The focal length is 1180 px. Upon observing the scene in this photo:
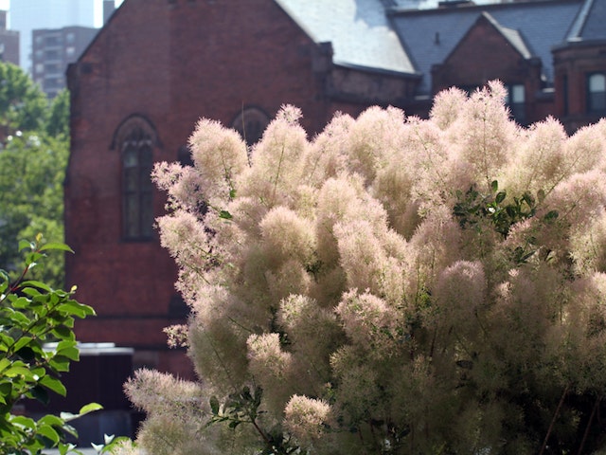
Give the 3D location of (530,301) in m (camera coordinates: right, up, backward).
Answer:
(0.98, -0.32, -5.08)

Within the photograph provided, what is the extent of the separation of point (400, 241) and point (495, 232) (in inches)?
20.7

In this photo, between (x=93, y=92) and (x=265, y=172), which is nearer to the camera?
(x=265, y=172)

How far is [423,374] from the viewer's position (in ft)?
16.5

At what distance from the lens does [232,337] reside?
561 centimetres

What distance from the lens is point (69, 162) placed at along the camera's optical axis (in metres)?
34.6

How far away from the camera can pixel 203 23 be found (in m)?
32.3

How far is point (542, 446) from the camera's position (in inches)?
205

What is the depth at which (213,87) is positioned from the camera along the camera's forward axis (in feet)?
104

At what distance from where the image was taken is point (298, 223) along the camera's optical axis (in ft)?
18.2

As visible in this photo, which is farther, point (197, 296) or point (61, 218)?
point (61, 218)

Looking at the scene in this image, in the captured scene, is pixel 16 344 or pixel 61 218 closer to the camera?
pixel 16 344

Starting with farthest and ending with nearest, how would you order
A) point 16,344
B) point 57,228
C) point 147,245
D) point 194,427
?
point 57,228 → point 147,245 → point 194,427 → point 16,344

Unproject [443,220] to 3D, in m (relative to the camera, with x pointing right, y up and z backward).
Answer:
(0.64, 0.03, -5.38)

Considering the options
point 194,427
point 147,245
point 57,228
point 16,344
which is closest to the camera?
point 16,344

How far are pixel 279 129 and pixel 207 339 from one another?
1.24m

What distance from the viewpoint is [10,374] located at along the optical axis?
471cm

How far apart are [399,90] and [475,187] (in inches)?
1103

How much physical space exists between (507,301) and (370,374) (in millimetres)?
698

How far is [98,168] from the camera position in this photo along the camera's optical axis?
34094mm

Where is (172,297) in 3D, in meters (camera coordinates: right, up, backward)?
(-3.56, -1.90, -32.31)

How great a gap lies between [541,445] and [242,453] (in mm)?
1379

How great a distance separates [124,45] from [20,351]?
1154 inches
